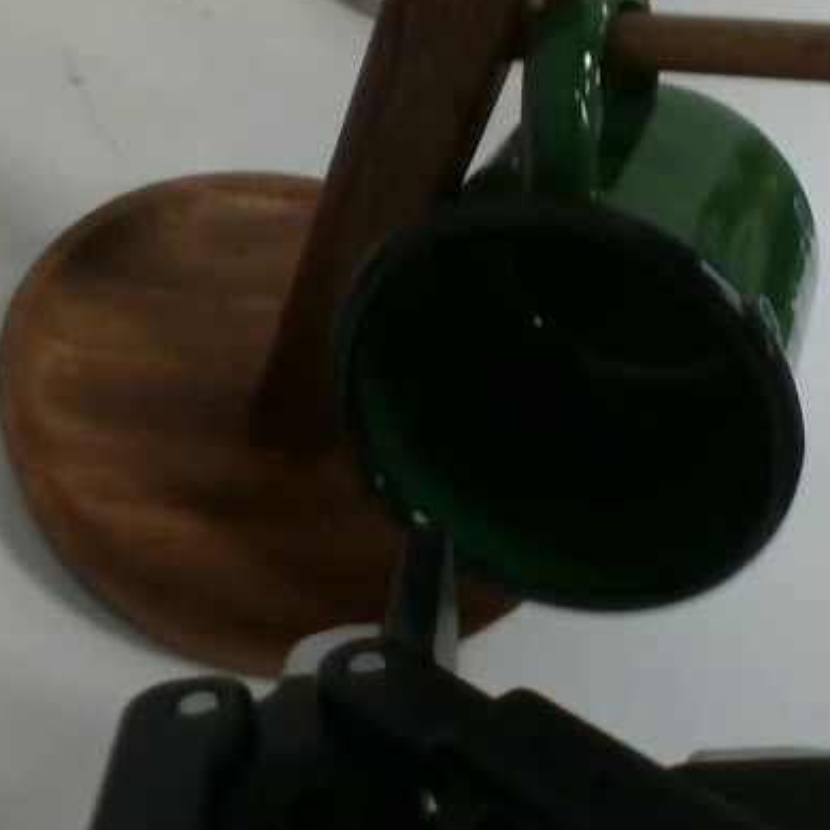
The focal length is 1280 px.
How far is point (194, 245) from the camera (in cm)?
33.9
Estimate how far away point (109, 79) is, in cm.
39.7
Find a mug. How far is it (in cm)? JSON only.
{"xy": [567, 352], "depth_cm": 27.5}
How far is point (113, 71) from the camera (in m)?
0.401
